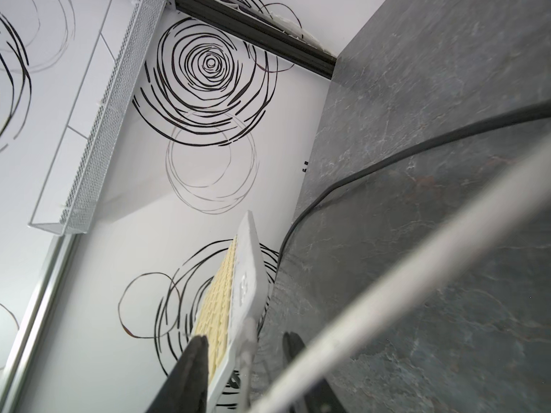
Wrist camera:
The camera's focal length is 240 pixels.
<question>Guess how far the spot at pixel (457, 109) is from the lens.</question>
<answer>about 20.6 centimeters</answer>
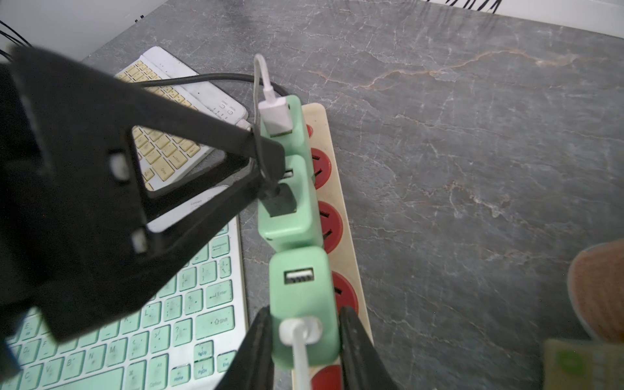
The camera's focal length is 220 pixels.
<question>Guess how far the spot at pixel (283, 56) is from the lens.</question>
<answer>about 28.6 centimeters</answer>
